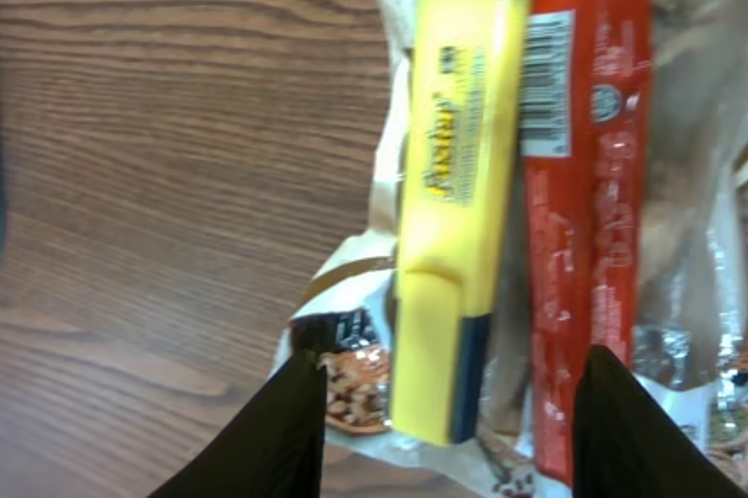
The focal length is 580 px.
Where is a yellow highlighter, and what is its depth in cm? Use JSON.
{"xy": [461, 178], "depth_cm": 13.4}
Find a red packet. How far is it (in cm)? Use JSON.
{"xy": [587, 214], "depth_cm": 13.1}
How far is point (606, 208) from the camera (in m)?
0.13
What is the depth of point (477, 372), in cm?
14.1
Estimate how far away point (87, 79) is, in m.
0.25
